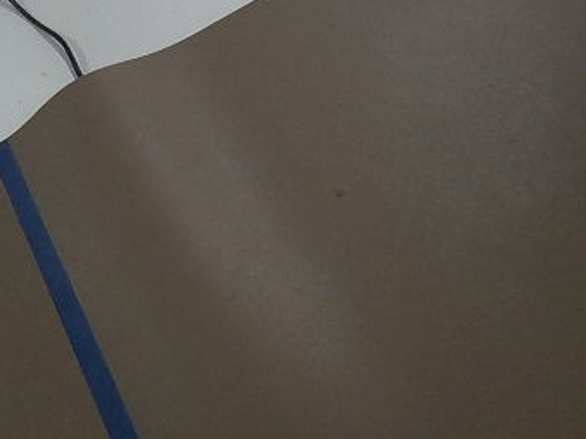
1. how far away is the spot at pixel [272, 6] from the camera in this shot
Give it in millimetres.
386 mm.
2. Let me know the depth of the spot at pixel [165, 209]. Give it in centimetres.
Depth: 34.1 cm.
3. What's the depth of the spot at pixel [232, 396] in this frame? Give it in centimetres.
Around 29.8 cm.
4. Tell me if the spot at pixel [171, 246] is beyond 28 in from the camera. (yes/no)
No
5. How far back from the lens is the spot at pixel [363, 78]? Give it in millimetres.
Looks like 357 mm.
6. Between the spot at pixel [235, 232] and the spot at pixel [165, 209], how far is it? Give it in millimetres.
I get 34 mm.
